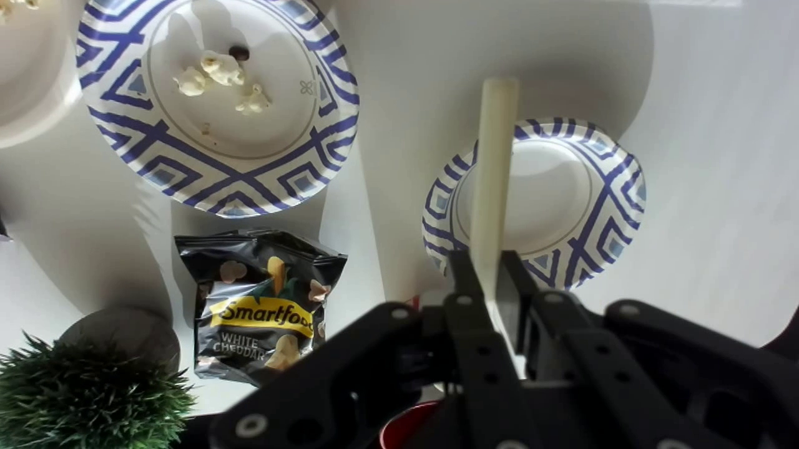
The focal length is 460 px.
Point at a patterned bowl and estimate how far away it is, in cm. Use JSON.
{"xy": [240, 164], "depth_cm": 30.7}
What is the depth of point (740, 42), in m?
0.280
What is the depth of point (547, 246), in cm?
36.2
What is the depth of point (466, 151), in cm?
28.6
